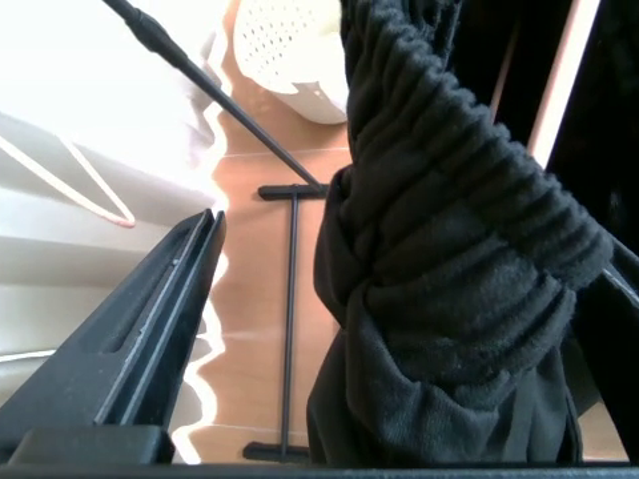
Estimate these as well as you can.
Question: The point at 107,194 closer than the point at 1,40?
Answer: no

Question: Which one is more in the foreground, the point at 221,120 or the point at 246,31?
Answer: the point at 246,31

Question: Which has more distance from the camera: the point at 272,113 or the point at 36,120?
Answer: the point at 272,113

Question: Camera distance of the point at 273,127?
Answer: 1354 millimeters

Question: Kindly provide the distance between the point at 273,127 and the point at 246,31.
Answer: 282 millimeters

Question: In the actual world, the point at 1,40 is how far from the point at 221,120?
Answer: 707 millimeters

